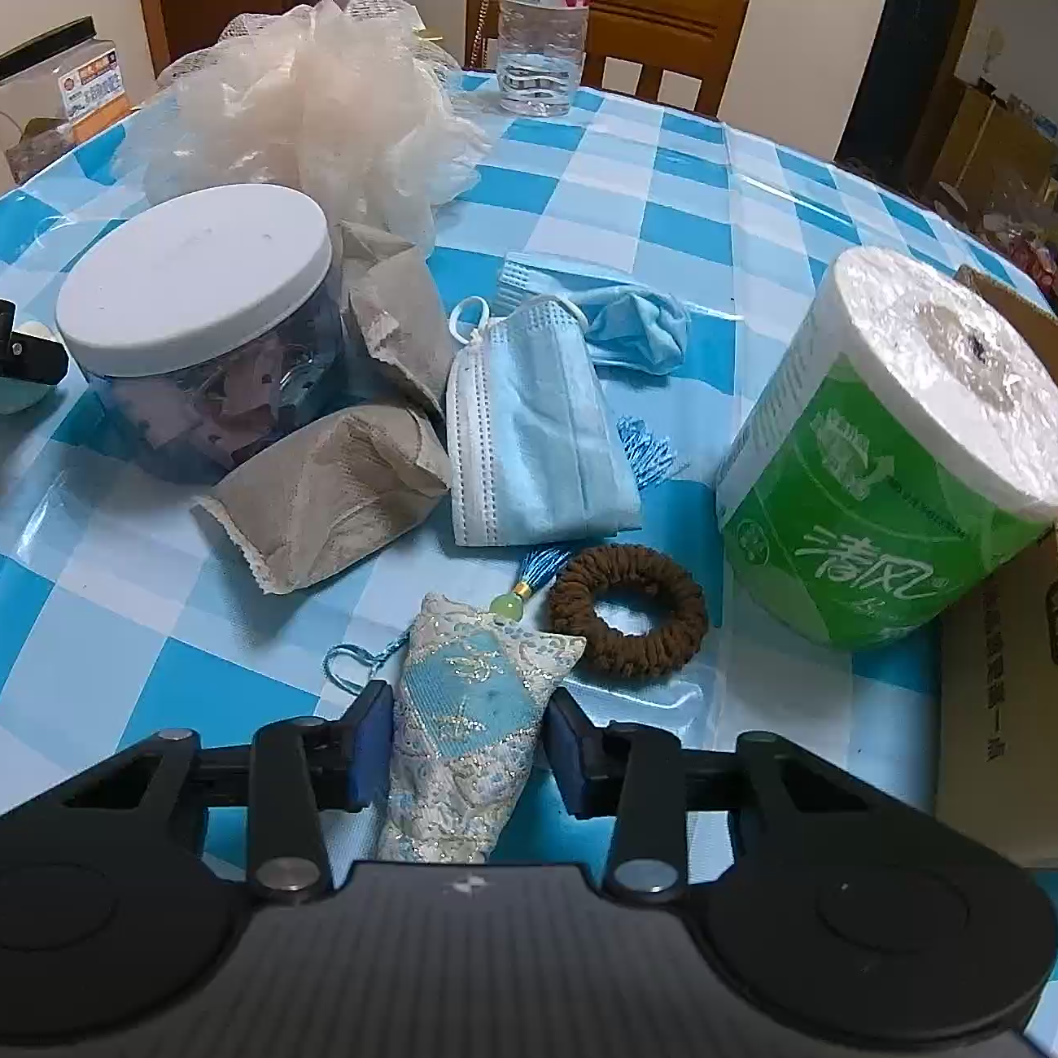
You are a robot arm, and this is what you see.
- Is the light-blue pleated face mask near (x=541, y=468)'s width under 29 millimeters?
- No
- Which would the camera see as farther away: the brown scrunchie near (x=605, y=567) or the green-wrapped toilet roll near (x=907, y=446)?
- The brown scrunchie, by depth.
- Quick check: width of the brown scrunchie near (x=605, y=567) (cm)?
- Roughly 4.6 centimeters.
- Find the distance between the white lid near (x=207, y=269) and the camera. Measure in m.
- That's 0.159 meters.
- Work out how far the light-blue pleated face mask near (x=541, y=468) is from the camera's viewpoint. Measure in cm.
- Roughly 18.4 centimeters.
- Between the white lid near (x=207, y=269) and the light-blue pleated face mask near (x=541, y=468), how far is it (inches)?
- Roughly 4.8 inches in a straight line.
